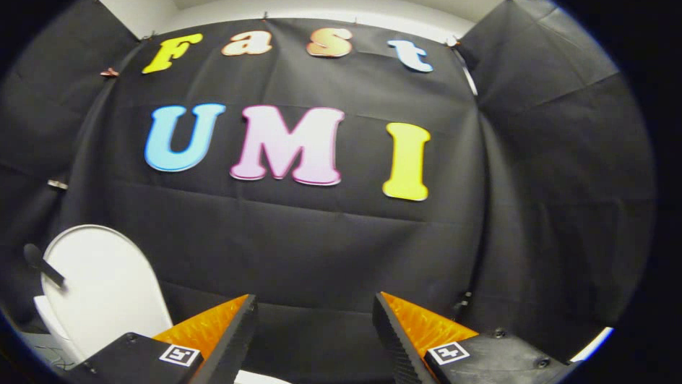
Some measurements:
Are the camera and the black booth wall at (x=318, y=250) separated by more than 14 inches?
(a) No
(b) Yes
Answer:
b
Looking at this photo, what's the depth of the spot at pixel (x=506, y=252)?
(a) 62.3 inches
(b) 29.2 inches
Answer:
b
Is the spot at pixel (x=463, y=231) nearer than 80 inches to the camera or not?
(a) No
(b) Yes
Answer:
b
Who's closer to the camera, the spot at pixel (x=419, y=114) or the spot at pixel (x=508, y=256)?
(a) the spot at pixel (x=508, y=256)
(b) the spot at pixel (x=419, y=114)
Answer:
a
